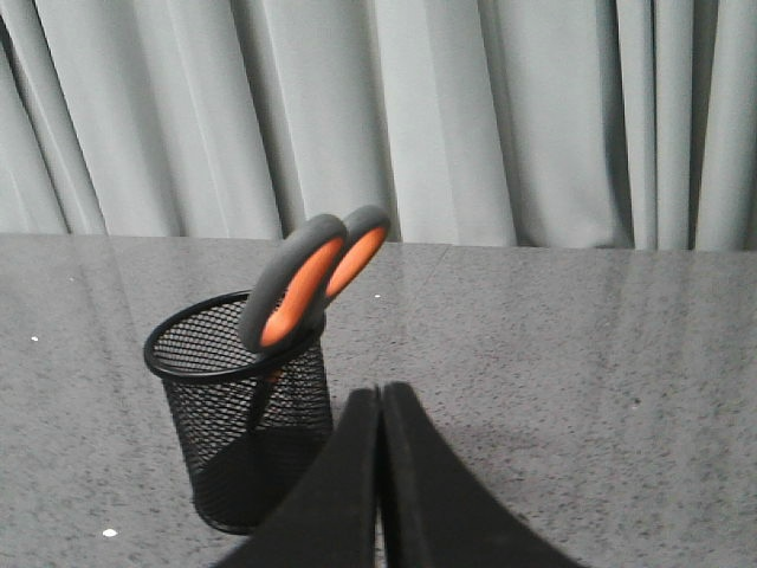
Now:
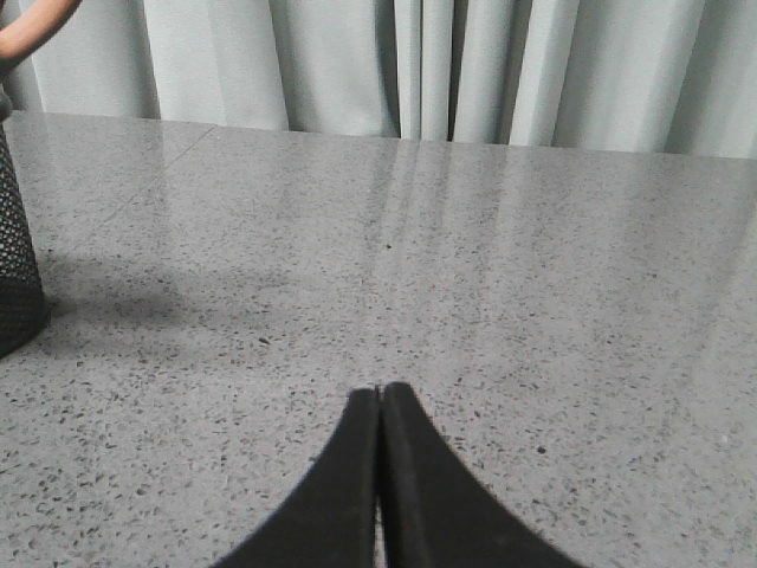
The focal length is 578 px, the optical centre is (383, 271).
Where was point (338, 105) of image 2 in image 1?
[566, 217]
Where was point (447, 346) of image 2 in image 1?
[719, 544]
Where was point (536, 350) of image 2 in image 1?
out of view
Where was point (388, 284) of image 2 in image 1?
[644, 453]
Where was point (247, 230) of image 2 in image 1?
[493, 375]
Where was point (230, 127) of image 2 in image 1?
[462, 247]
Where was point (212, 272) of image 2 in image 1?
[467, 427]
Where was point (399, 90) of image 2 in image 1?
[631, 200]
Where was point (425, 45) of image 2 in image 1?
[660, 157]
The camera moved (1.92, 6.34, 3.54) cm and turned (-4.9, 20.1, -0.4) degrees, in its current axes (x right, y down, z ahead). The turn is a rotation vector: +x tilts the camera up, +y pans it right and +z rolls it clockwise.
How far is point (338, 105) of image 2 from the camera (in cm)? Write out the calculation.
Same point in image 1: (566, 217)
Lens distortion: small
Corrected for the turn = (566, 217) rotated by (4.9, -20.1, 0.4) degrees = (359, 170)
Parallax in y = 170 − 105 = 65 px
Pixels from centre = 170 − 271 = -101 px
Depth = (focal length × move down − pixels from centre × move ahead) ÷ parallax = (578 × 6.34 − (-101) × 3.54) ÷ 65 = (3664.52 − (-357.54)) ÷ 65 = 4022.06 ÷ 65 = 61.9 cm
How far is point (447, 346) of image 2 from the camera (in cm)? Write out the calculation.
Same point in image 1: (719, 544)
Lens distortion: small
Corrected for the turn = (719, 544) rotated by (4.9, -20.1, 0.4) degrees = (478, 459)
Parallax in y = 459 − 346 = 113 px
Pixels from centre = 459 − 271 = 188 px
Depth = (focal length × move down − pixels from centre × move ahead) ÷ parallax = (578 × 6.34 − 188 × 3.54) ÷ 113 = (3664.52 − 665.52) ÷ 113 = 2999 ÷ 113 = 26.5 cm
